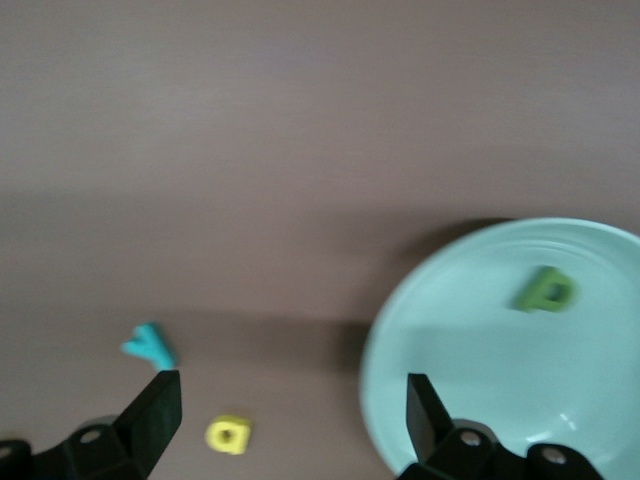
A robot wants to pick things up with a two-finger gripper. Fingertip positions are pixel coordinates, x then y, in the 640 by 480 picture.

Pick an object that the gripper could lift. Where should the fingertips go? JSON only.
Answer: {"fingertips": [[198, 423], [263, 439]]}

